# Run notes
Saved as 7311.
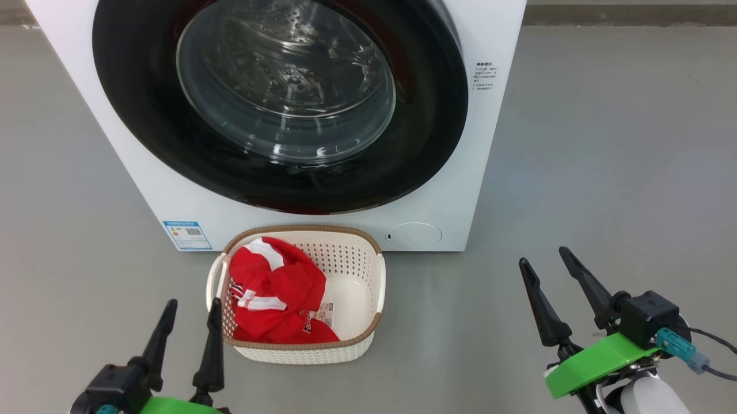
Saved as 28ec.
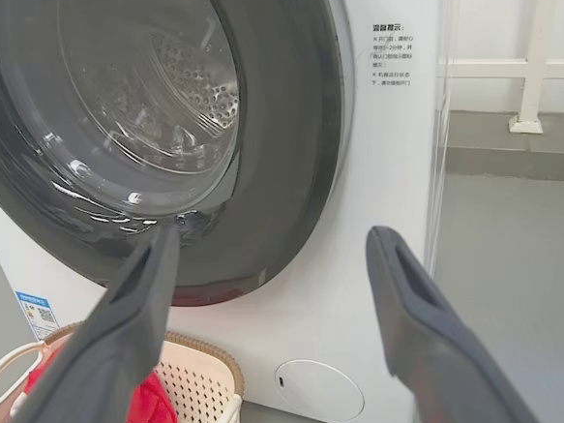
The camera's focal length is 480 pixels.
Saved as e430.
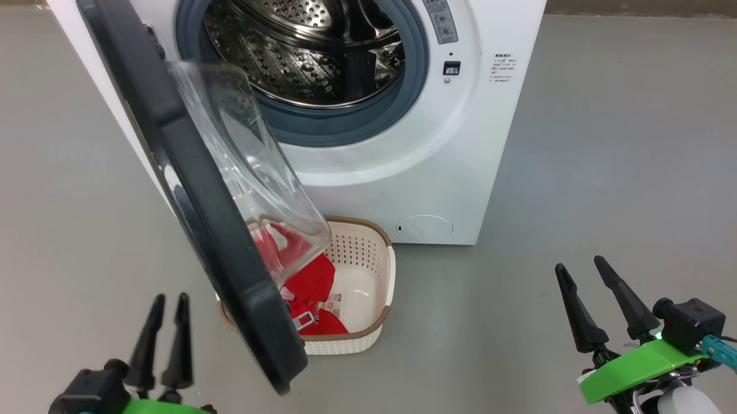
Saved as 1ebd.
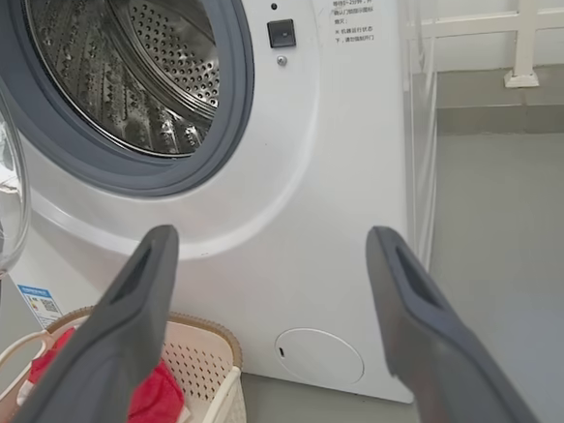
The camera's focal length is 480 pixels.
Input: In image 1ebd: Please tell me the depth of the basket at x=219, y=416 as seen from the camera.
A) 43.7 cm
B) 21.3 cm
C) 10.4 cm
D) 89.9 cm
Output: A
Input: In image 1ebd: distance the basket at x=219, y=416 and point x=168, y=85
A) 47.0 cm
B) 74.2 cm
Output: A
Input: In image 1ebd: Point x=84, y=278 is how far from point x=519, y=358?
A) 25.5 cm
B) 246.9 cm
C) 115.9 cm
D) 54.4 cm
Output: D
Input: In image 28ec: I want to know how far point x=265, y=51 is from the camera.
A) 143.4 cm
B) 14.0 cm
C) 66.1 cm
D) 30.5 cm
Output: D
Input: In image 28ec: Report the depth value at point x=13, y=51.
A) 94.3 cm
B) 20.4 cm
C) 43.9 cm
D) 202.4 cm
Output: C
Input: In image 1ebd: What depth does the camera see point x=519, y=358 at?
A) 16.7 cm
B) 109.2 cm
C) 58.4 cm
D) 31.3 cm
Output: C
